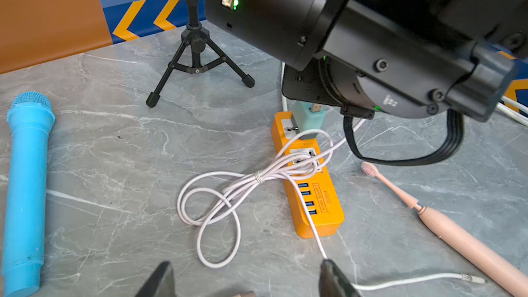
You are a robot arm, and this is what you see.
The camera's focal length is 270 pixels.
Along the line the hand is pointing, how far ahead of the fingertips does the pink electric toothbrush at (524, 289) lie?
11.1 cm.

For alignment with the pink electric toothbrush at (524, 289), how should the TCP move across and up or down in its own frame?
Right: 28.4 cm, then down: 18.0 cm.

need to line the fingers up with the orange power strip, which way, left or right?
Right.

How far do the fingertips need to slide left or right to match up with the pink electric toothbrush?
Right: 28.4 cm.

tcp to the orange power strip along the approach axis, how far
17.7 cm.

